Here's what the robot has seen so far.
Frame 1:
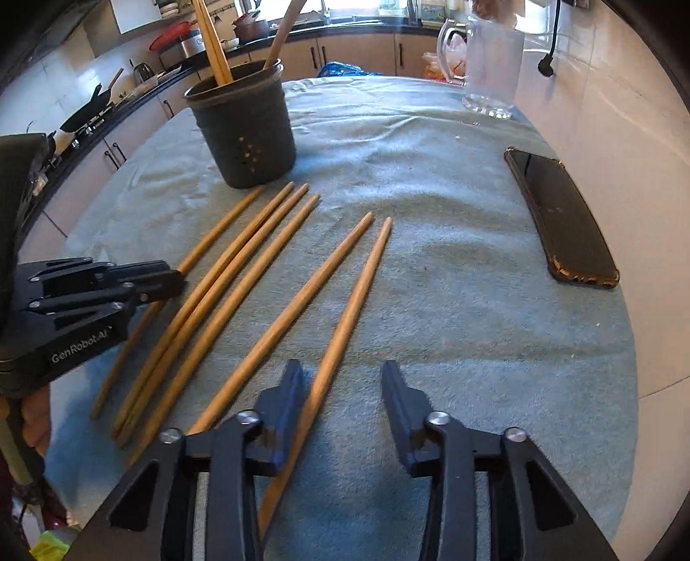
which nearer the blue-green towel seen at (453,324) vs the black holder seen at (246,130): blue-green towel
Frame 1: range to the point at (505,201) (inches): 6.9
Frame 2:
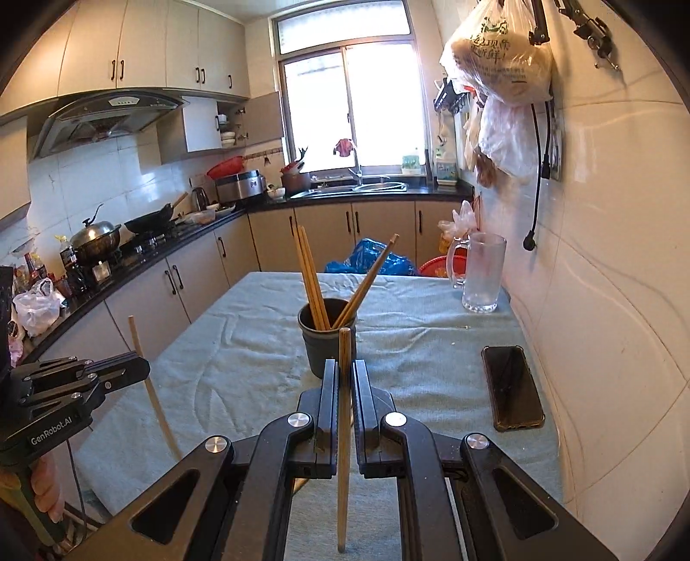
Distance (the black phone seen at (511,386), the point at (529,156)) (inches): 21.8
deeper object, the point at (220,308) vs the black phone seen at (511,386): point at (220,308)
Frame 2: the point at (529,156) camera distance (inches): 18.3
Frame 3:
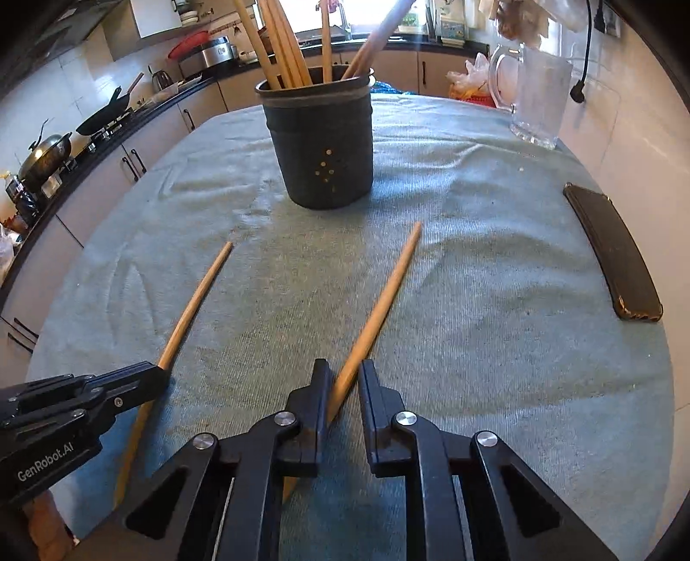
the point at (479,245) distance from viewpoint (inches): 6.4
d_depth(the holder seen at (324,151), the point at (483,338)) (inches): 1.0
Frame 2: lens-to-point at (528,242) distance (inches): 22.1
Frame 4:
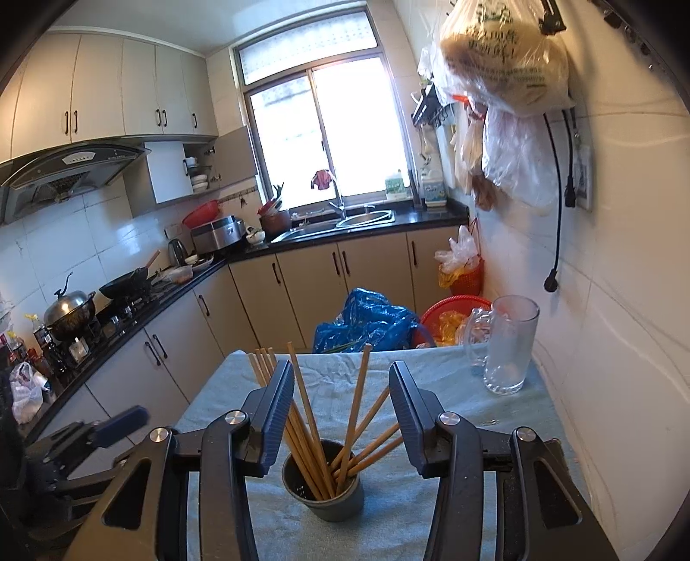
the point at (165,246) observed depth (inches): 63.6
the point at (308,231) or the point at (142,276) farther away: point at (308,231)
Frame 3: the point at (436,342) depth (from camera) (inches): 5.2
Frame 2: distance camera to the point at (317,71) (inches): 62.3
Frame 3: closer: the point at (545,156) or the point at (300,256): point at (300,256)
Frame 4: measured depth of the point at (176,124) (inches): 47.8
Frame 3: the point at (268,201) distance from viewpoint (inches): 8.5
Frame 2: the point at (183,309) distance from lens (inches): 46.6
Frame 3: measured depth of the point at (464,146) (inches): 9.4
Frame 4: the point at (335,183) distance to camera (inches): 64.4
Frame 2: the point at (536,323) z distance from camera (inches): 22.0
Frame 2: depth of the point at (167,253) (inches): 41.7
